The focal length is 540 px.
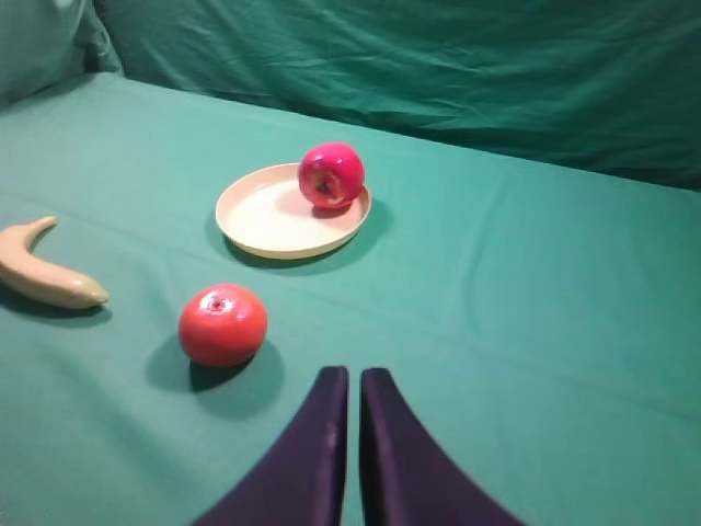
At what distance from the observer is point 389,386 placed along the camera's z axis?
0.109 metres

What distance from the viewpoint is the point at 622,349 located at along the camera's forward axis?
1.655 ft

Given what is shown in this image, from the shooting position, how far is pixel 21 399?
47.3 cm

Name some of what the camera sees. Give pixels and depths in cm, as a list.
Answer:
- yellow plate (263, 226): 65.2 cm
- apple (330, 173): 62.2 cm
- table (548, 284): 56.7 cm

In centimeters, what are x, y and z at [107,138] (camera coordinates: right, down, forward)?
(-36.9, -18.3, 84.9)

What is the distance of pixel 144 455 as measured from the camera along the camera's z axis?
42.6 centimetres

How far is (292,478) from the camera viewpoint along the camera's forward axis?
0.255 ft

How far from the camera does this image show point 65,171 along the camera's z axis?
2.547 ft

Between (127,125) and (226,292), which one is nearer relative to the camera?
(226,292)

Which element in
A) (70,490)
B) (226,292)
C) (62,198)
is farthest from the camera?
(62,198)

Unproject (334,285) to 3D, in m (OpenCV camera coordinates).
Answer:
(-0.015, 0.029, 0.566)

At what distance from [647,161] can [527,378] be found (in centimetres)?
41.5

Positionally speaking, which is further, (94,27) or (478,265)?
(94,27)

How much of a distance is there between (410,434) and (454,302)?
0.464 metres

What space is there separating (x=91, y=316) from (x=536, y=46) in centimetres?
61.2

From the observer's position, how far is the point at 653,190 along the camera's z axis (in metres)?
0.697

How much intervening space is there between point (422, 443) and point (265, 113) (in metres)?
0.873

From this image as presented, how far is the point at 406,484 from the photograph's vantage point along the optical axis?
0.250ft
